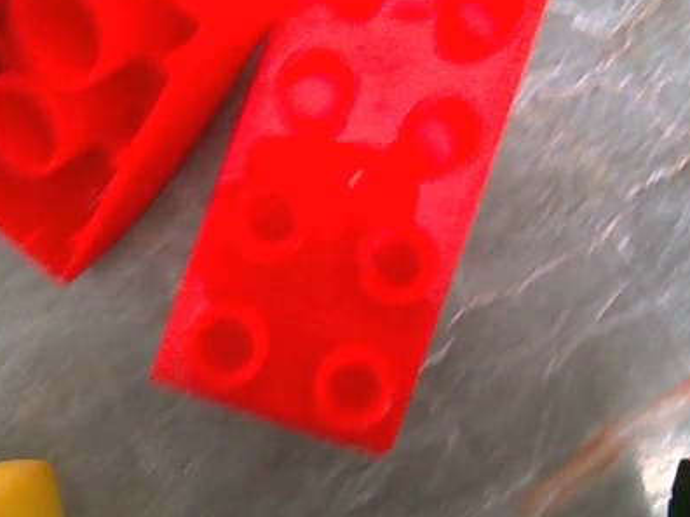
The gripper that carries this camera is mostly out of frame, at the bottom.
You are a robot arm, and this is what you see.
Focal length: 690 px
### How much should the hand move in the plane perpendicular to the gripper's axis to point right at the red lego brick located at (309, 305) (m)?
0.006m to the left, then 0.029m up

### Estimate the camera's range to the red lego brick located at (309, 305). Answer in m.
0.084m

